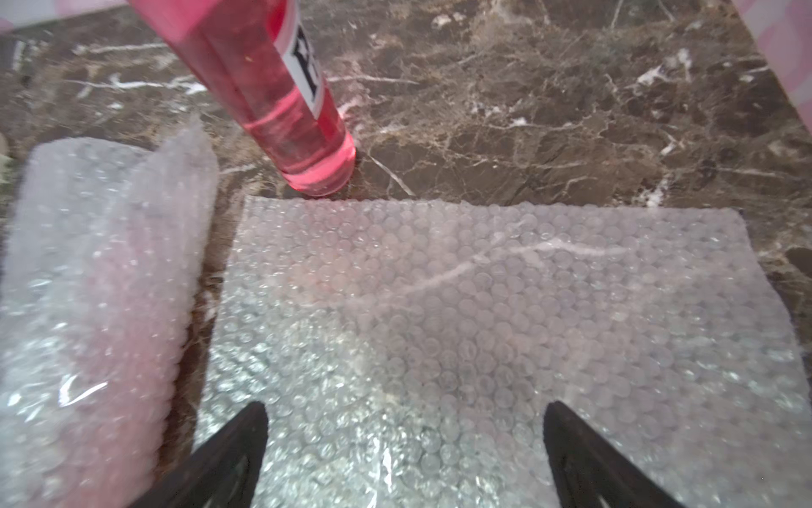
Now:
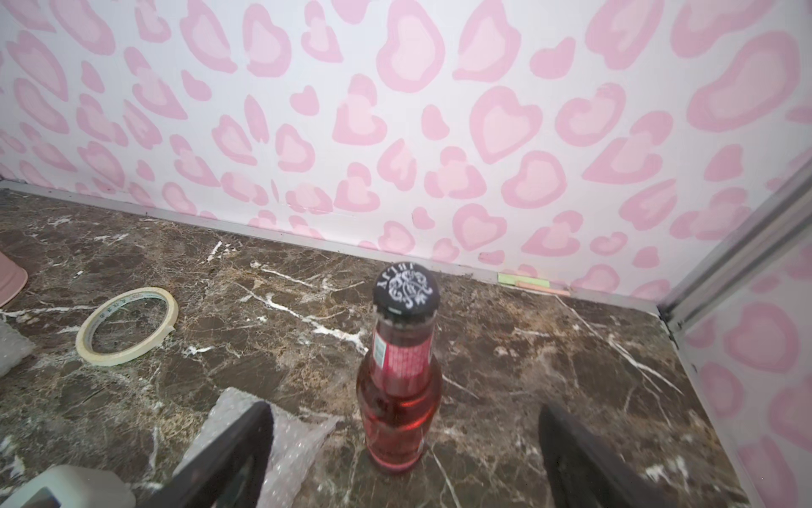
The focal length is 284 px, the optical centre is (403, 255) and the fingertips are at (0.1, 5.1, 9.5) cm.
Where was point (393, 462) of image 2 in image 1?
[304, 165]
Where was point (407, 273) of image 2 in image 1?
out of view
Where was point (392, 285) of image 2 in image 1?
out of view
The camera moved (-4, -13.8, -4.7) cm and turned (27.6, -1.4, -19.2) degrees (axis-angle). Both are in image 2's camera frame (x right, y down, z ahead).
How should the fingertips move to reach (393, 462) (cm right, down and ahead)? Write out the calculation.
In image 1: (304, 165)
Lens distortion: small, but non-square pixels can throw off triangulation
Estimated depth ≈ 21.8 cm
Right of the camera ≈ -0.7 cm
Down from the camera ≈ 14.8 cm
From the fingertips = (right, down, depth) - fingertips = (-0.7, 14.8, 21.8) - (0.1, 5.1, 9.5) = (-0.8, 9.7, 12.3) cm
Is that point where the fingertips would close? no
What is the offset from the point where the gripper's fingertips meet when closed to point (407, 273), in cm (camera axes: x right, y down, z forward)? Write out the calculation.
In image 1: out of view, so can't triangulate
Estimated depth ≈ 11.9 cm
Right of the camera = (x - centre x) * depth / focal length = (407 - 403) * 11.9 / 284 = 0.2 cm
Down from the camera = (y - centre y) * depth / focal length = (273 - 255) * 11.9 / 284 = 0.8 cm
From the fingertips = (right, down, depth) - fingertips = (0.2, 0.8, 11.9) - (0.1, 5.1, 9.5) = (0.1, -4.3, 2.4) cm
Is that point where the fingertips would close? no
